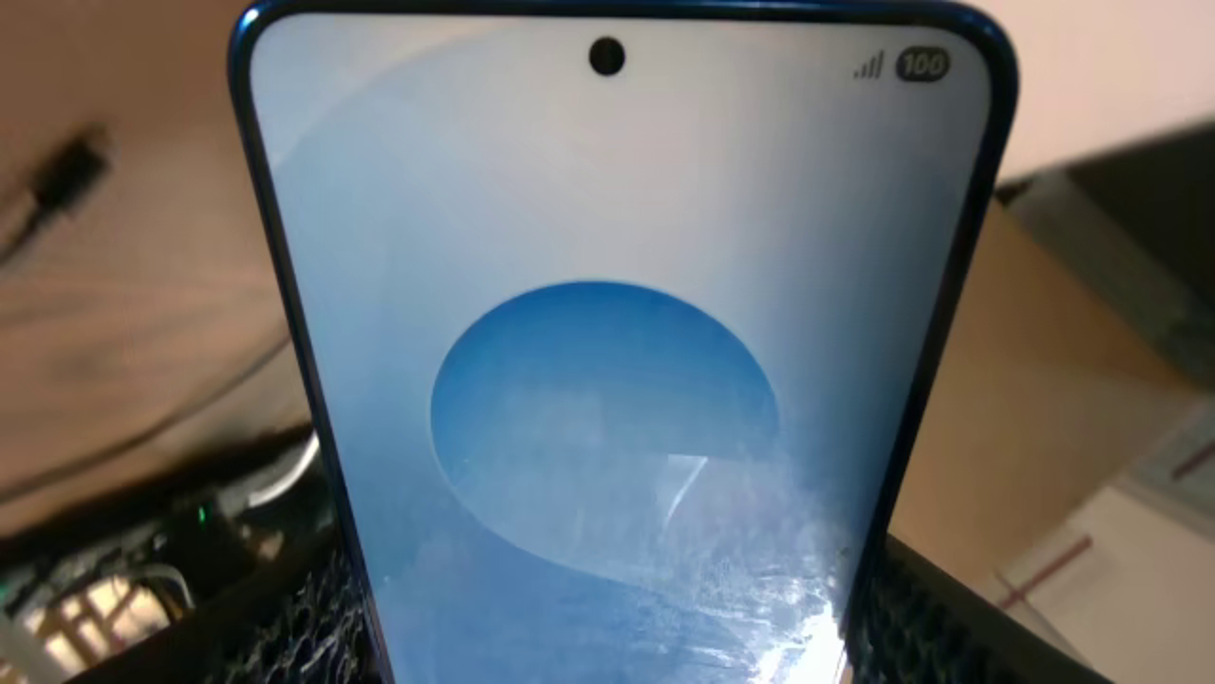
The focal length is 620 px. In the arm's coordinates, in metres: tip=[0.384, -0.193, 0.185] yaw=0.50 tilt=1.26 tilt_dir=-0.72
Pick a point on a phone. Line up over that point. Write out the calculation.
Phone: pixel (627, 361)
Spot straight below the gripper: (605, 561)
Gap right in the picture ≈ 0.024 m
Gap up in the picture ≈ 0.017 m
Picture right, in the arm's axes = (cos(yaw), sin(yaw)) = (cos(0.50), sin(0.50)) = (0.878, 0.479)
Picture up, in the arm's axes = (-sin(yaw), cos(yaw)) = (-0.479, 0.878)
Move = gap right * picture right + gap up * picture up = 0.024 * (0.878, 0.479) + 0.017 * (-0.479, 0.878) = (0.013, 0.026) m
New position = tip + move = (0.384, -0.193) + (0.013, 0.026) = (0.397, -0.167) m
Length of the move = sqrt(0.013^2 + 0.026^2) = 0.029 m
Lined up before moving (within 0.02 m)? 0.029 >= 0.02, so no
